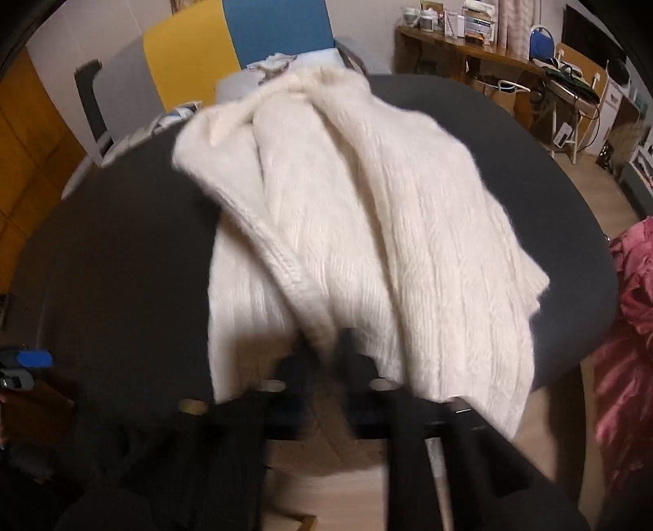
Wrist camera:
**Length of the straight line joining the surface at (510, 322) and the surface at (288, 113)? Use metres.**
0.230

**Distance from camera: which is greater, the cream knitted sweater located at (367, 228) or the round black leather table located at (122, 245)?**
round black leather table

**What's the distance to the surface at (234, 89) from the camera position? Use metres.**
0.647

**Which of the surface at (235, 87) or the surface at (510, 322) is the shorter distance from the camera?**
surface at (510, 322)

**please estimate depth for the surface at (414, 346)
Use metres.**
0.099

